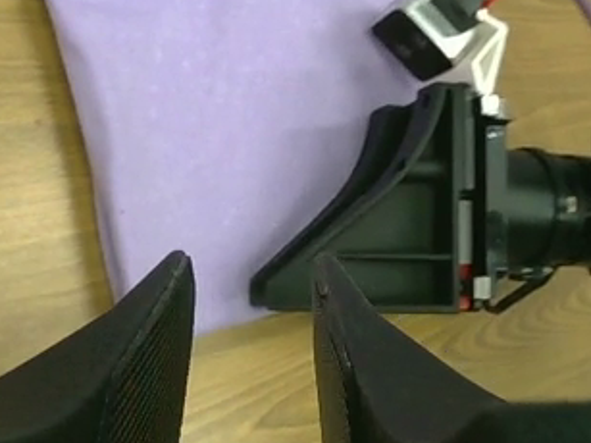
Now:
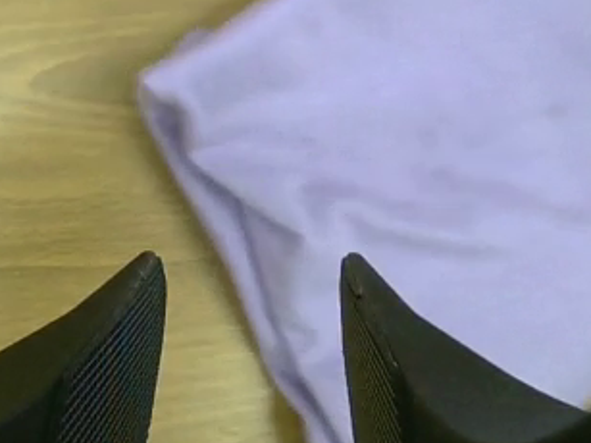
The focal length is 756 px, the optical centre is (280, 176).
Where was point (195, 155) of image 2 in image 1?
moved
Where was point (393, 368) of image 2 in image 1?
on the gripper
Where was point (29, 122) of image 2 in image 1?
out of view
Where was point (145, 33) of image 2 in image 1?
out of view
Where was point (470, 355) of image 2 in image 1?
on the gripper
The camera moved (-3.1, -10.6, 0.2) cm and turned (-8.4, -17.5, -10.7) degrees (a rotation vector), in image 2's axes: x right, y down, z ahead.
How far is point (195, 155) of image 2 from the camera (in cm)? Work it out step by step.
Same point in image 1: it moved, so can't triangulate
Depth by eye ≈ 25.2 cm
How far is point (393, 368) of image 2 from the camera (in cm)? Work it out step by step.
Same point in image 1: it moves with the camera, so can't triangulate
Depth by eye ≈ 8.9 cm
